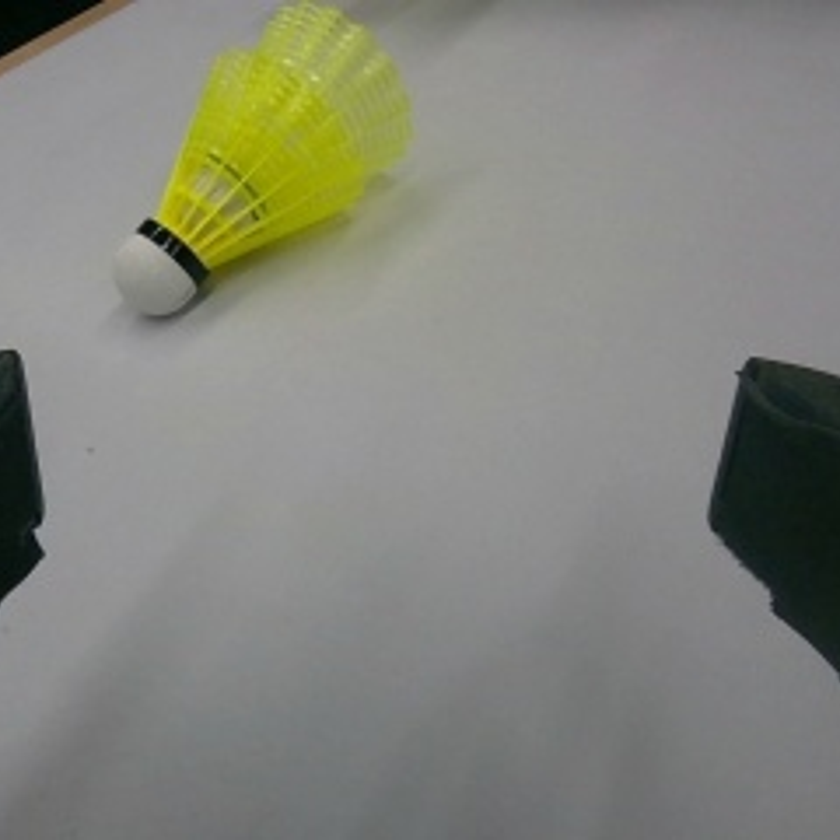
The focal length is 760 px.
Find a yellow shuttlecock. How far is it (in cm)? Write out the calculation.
Position in the image: (281, 148)
Opposite edges: (116, 265), (385, 53)
Span in pixels = sqrt((385 - 116)^2 + (265 - 53)^2) = 342 px
True span ≈ 11.2 cm
Depth = focal length * true span / span in pixels = 760 * 11.2 / 342 = 24.9 cm
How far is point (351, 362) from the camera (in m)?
0.217
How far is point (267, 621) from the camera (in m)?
0.163
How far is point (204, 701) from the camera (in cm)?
15.3
